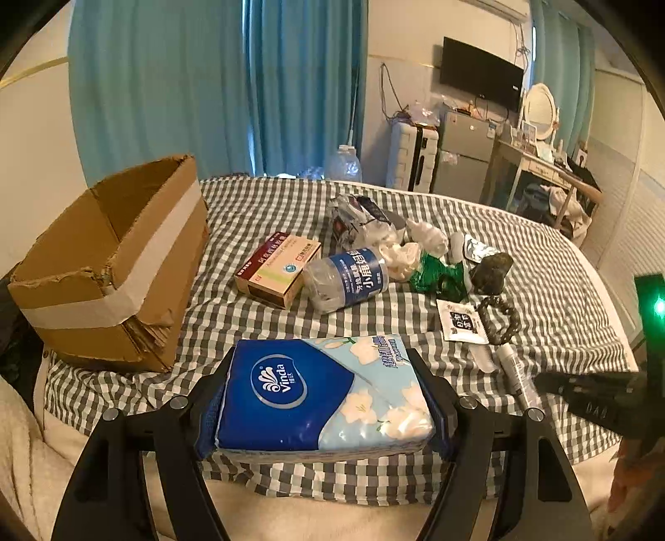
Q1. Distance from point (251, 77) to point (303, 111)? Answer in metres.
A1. 0.53 metres

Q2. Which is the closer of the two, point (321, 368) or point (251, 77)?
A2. point (321, 368)

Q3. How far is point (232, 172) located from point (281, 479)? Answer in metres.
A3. 1.98 metres

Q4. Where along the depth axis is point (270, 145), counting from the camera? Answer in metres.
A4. 1.90 metres

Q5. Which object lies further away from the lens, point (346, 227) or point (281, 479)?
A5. point (346, 227)

